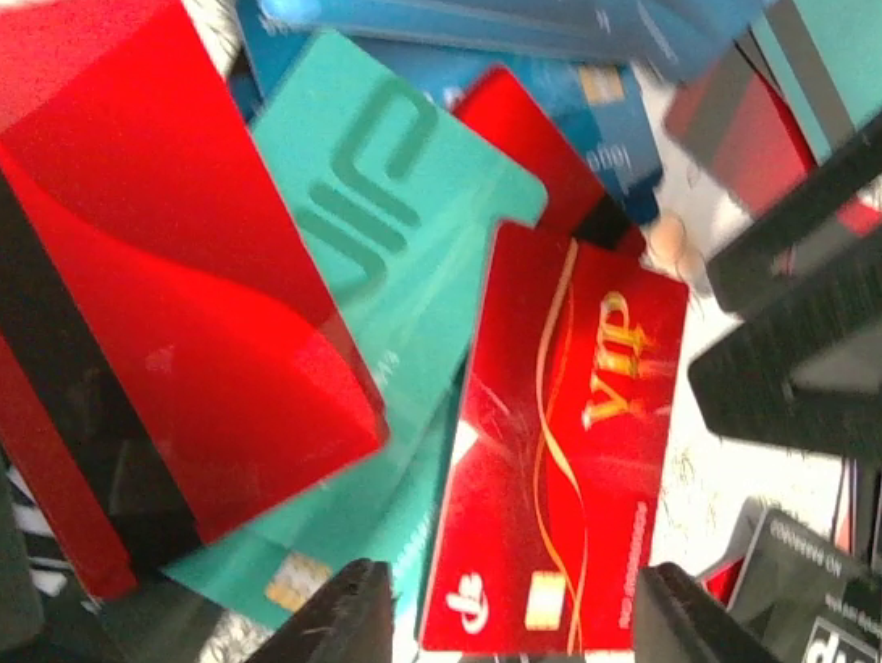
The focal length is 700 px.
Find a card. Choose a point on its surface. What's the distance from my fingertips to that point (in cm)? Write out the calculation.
Where the fingertips would meet: at (517, 600), depth ≈ 9.5 cm
Card: at (554, 479), depth ≈ 14.7 cm
Ahead = object depth - fingertip depth = 14.7 - 9.5 = 5.2 cm
Right of the fingertips ≈ 0.9 cm
Down from the fingertips ≈ -0.7 cm
Total distance = √(ahead² + right² + down²) = √(5.2² + 0.9² + (-0.7)²) = 5.3 cm
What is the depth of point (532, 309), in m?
0.145
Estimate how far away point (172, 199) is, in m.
0.116
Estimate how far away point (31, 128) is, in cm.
10.9
